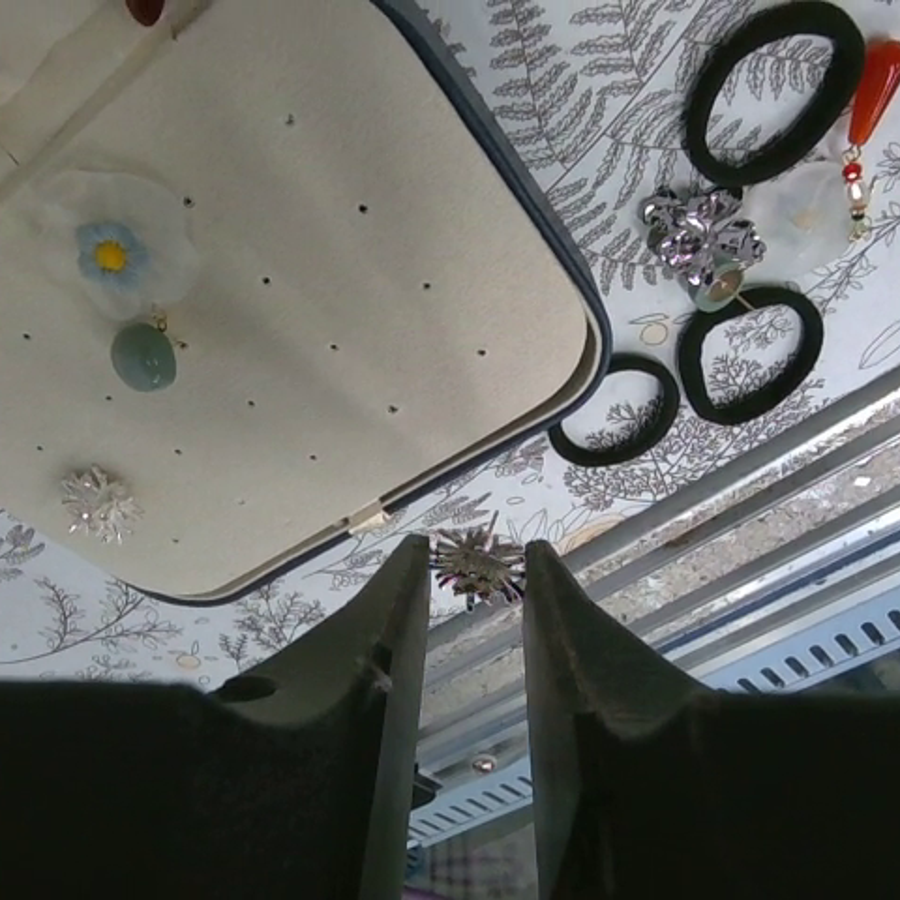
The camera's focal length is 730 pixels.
Before I do anything, I need to know how wide the sparkly flower at (100, 505) is. [cm]
Answer:
2.1 centimeters.
The sparkly flower at (100, 505) is how far from the red drop at (887, 57), in cm?
Answer:
21.0 centimeters.
Estimate the grey-blue bead's real width, not how big it looks in the image. [cm]
Answer:
1.4 centimeters.
